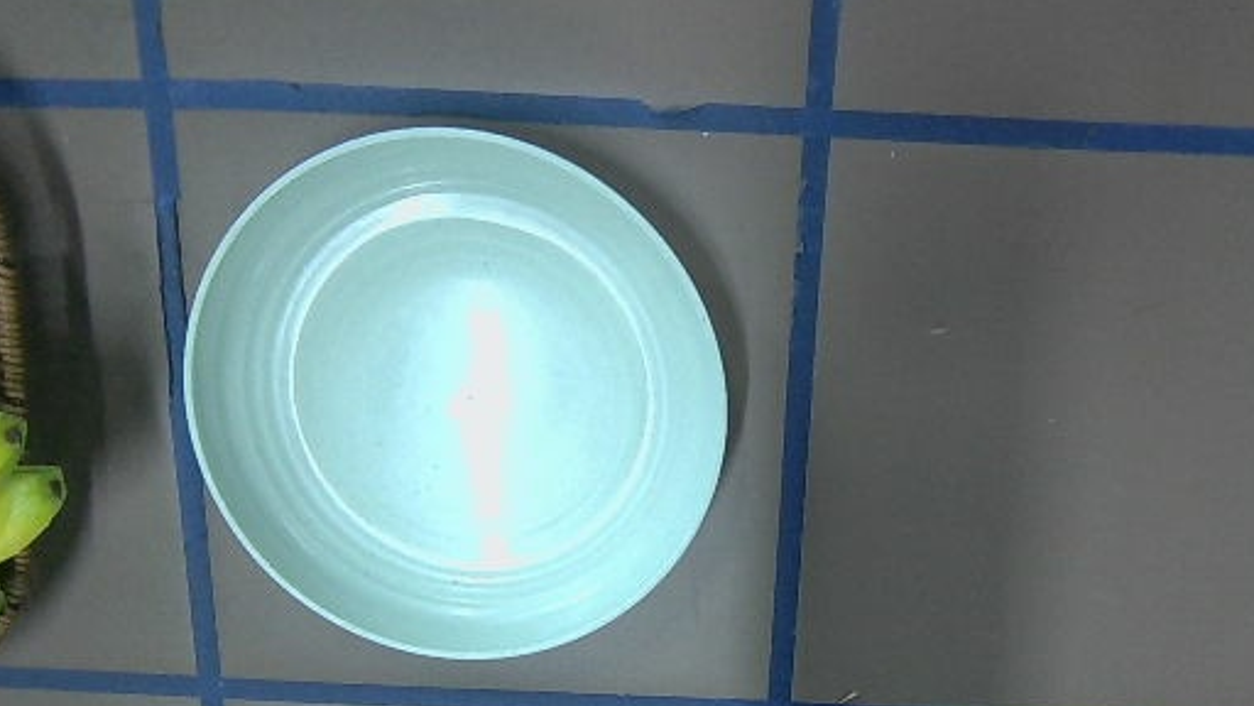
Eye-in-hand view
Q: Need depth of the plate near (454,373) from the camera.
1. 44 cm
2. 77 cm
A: 1. 44 cm
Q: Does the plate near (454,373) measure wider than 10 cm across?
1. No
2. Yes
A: 2. Yes
